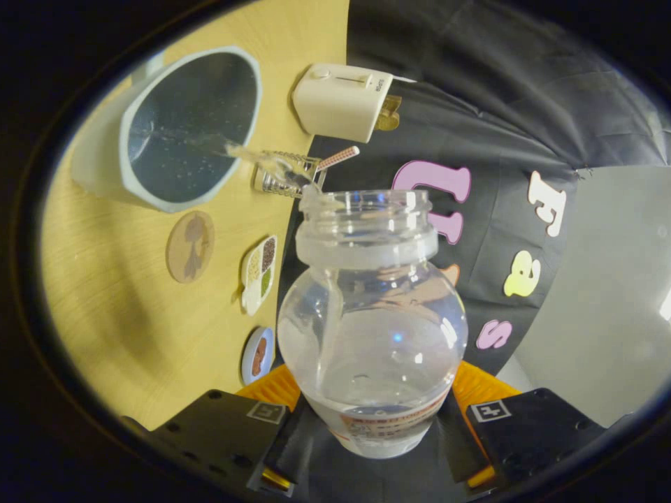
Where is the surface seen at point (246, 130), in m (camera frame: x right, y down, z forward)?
(-0.049, -0.069, 0.094)

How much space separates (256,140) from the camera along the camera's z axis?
0.933 ft

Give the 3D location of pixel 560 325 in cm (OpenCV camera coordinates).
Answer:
(148.6, 57.8, 89.3)

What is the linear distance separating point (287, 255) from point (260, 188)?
1.453 ft

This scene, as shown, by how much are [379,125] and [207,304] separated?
0.490 m

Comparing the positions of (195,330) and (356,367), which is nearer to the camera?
(356,367)

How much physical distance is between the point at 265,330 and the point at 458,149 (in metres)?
0.913

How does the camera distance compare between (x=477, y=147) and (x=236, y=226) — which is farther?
(x=477, y=147)

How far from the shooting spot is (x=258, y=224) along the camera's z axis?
0.399 meters

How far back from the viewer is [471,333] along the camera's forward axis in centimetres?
87.2

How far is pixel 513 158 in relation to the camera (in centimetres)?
68.9

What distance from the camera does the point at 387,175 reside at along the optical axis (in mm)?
718

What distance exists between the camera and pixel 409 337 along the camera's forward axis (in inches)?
2.38

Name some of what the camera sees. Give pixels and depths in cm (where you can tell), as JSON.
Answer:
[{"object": "small divided dish", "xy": [259, 273], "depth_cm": 41.2}, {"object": "striped straw", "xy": [339, 157], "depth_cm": 28.7}, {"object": "white toaster", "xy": [342, 100], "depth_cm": 28.9}, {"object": "large grey pot", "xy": [187, 130]}, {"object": "small ribbed glass cup", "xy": [282, 179]}, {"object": "wooden table", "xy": [118, 328]}]

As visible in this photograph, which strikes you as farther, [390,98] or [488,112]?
[488,112]

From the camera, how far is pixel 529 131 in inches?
23.83

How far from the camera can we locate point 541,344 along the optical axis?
40.59 inches

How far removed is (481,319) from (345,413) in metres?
1.076
